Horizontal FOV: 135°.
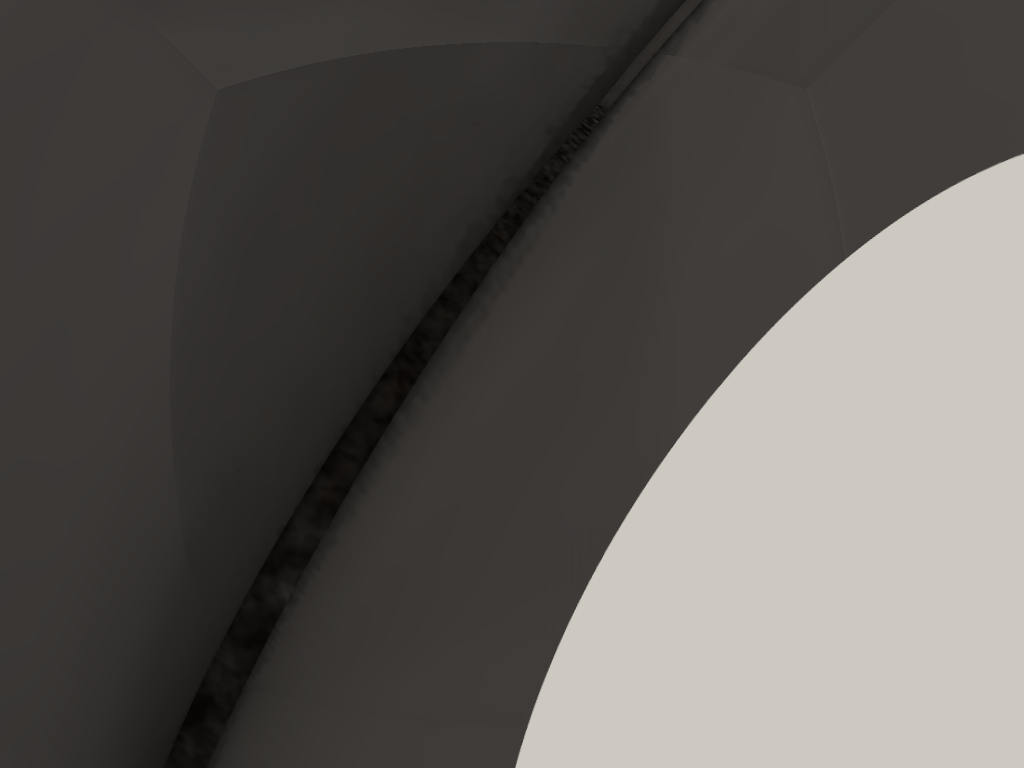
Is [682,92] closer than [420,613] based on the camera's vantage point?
No

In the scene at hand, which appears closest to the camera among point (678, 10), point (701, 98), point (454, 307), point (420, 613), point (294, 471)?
point (420, 613)

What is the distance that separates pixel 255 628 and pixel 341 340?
545 mm

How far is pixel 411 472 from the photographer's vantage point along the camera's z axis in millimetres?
92

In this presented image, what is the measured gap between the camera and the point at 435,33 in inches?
3.41

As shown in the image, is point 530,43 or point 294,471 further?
point 294,471

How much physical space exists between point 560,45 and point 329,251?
21.0 centimetres

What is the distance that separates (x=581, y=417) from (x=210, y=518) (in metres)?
0.211

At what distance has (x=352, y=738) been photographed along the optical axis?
2.7 centimetres

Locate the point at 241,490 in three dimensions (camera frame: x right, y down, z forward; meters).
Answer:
(-0.150, 0.059, 0.204)

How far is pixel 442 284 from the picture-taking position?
0.789m

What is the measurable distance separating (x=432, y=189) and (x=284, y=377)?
124 mm

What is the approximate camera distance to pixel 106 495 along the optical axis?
67 millimetres

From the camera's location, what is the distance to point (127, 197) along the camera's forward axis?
0.039 meters

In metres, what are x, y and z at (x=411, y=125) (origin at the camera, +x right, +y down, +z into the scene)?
(-0.033, -0.085, 0.124)

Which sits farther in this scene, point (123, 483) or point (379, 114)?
point (379, 114)

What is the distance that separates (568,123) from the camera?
906mm

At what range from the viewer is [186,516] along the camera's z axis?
0.131 metres

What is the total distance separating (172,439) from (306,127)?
8.8 centimetres

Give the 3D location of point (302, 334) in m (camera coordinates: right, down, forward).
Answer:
(-0.087, -0.021, 0.166)

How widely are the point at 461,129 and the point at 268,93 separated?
0.482ft

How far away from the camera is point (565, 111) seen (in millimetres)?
601

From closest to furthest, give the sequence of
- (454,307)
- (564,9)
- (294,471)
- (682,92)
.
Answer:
1. (682,92)
2. (564,9)
3. (294,471)
4. (454,307)
